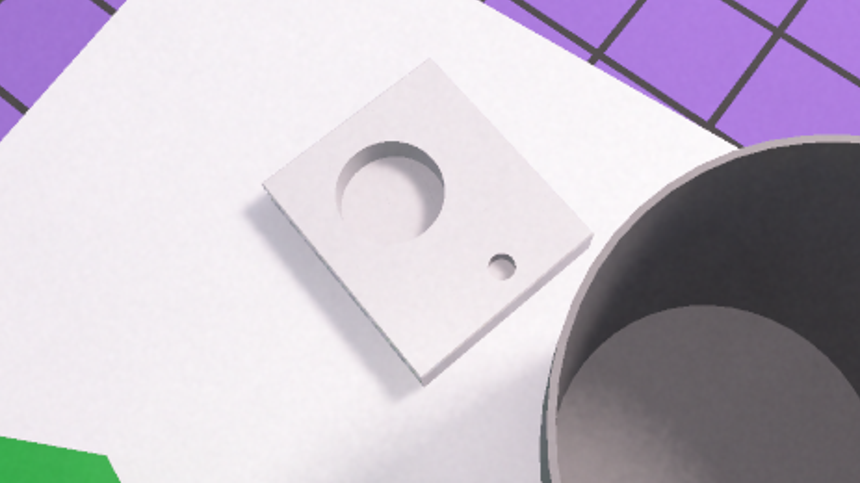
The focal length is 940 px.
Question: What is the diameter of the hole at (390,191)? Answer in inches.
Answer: 1.1 in

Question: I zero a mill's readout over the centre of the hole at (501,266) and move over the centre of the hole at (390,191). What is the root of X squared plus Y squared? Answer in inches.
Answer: 1.4 in

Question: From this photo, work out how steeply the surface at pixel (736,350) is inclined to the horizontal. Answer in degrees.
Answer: 0 deg

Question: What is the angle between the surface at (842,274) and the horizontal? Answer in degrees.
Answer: 86 deg

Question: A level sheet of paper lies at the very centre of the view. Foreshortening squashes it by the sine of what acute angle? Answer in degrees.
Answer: 73 deg

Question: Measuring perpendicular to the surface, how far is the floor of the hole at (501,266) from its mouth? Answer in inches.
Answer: 0.2 in

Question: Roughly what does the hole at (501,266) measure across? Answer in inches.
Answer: 0.3 in

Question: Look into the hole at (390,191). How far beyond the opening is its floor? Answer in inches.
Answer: 0.4 in

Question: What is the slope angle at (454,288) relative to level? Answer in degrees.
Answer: 0 deg

